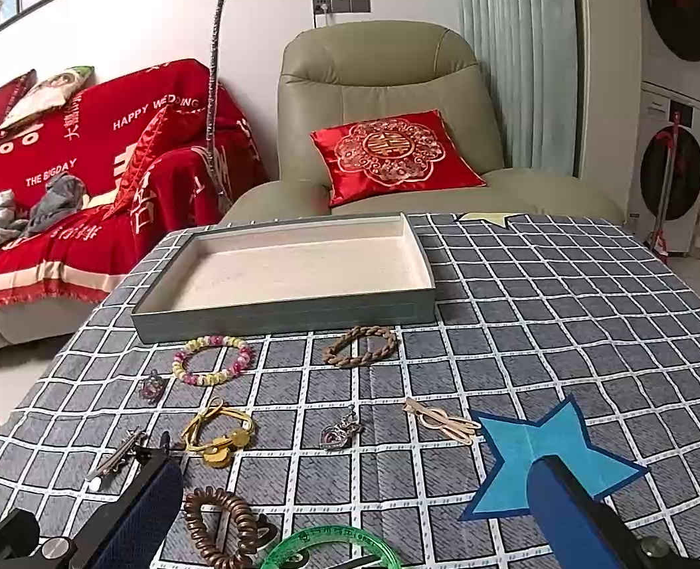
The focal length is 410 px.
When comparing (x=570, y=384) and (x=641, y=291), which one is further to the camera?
(x=641, y=291)

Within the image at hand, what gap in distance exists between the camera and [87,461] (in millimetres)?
243

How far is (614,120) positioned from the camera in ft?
3.670

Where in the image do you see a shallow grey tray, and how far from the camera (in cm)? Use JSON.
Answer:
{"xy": [291, 311], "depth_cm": 35.9}

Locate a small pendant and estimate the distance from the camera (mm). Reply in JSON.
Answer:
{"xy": [341, 428], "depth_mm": 263}

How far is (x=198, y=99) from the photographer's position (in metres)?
1.491

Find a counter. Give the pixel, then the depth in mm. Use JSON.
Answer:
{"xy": [564, 322], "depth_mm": 355}

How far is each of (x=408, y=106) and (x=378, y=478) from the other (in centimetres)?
132.2

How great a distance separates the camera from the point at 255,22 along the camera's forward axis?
61.96 inches

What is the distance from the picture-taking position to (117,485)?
225 millimetres

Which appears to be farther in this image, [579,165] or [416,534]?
[579,165]

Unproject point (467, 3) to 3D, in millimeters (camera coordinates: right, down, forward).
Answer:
(514, -1292, 1473)

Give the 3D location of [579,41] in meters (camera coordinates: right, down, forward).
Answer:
(0.728, -0.826, 1.006)

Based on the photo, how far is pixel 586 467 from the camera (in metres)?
0.214

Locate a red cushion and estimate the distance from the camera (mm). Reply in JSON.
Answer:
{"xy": [393, 152], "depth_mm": 1097}

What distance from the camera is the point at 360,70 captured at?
1.313 meters

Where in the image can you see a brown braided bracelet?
(360, 344)

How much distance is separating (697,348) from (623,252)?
0.737 ft

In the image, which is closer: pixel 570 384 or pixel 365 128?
pixel 570 384

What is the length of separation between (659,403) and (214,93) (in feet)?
3.474

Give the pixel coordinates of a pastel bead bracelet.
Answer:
(212, 359)

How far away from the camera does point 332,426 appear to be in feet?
0.870

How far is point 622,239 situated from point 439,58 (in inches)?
43.22
